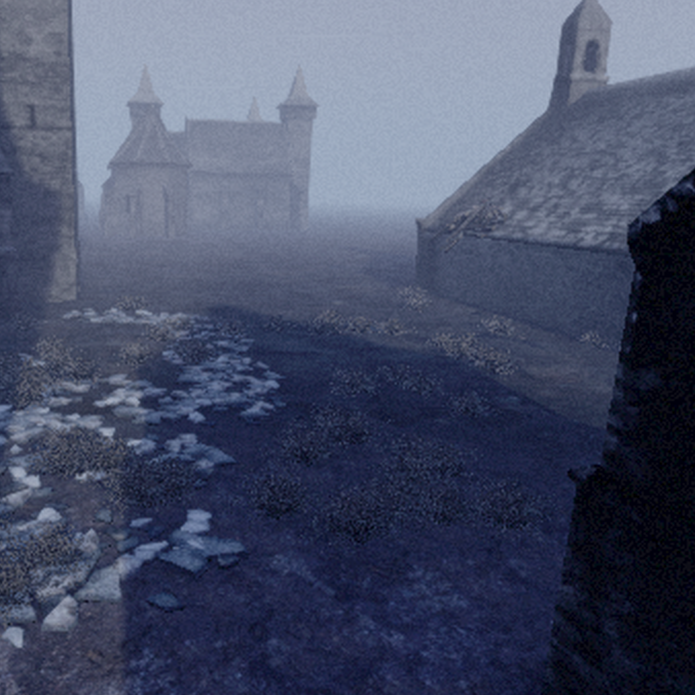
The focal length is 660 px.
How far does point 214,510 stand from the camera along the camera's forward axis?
29.1 feet

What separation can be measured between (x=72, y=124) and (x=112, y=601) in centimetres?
2264

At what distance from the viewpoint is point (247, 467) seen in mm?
10358

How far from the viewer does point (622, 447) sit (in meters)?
5.07

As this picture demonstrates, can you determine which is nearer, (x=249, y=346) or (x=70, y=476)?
(x=70, y=476)

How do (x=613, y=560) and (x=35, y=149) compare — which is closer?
(x=613, y=560)

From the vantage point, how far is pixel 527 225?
25659 millimetres

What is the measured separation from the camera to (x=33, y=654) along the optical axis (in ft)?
18.9

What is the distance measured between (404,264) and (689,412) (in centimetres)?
4023

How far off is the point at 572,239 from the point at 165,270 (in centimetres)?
2174

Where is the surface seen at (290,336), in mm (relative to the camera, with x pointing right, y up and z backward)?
(-1874, 372, -20313)

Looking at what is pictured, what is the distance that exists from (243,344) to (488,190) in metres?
16.3

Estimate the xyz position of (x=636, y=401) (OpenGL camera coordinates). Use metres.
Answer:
(1.92, -0.36, -4.94)

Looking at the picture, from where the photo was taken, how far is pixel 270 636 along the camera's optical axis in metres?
6.47

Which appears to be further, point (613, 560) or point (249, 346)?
point (249, 346)

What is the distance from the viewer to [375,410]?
1372cm

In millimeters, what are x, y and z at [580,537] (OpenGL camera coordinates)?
(1698, -1430, -5395)

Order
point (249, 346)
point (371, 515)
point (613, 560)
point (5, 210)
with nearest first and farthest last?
point (613, 560), point (371, 515), point (249, 346), point (5, 210)

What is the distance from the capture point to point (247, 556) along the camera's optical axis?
7783mm

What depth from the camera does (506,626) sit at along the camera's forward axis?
7.12 metres

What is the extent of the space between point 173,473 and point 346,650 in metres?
3.84

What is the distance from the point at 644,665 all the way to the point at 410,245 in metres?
58.2

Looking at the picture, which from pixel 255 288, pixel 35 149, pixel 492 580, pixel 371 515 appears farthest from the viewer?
pixel 255 288
